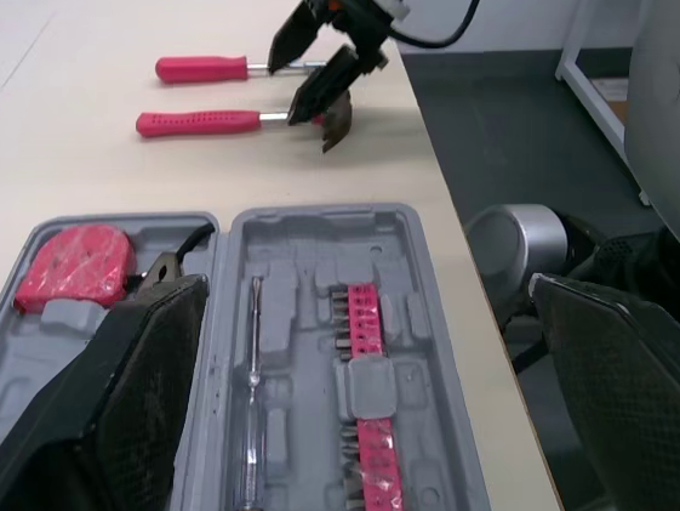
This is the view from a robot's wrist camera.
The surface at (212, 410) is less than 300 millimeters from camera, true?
Yes
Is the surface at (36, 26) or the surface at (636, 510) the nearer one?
That would be the surface at (636, 510).
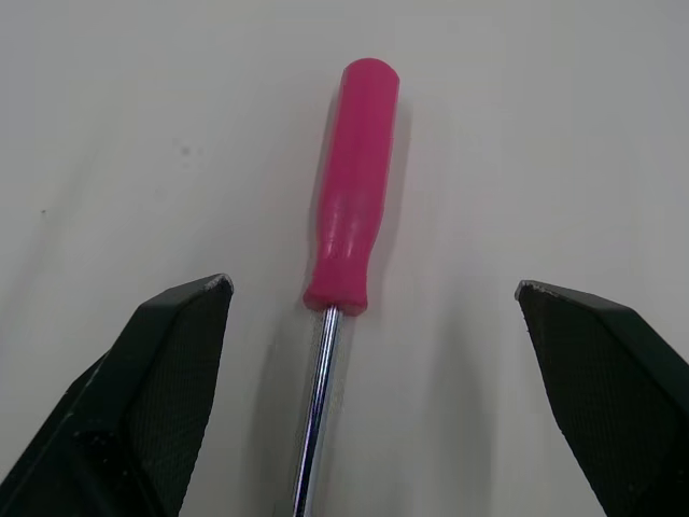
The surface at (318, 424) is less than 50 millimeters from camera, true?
No
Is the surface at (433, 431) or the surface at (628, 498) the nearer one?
That would be the surface at (628, 498).
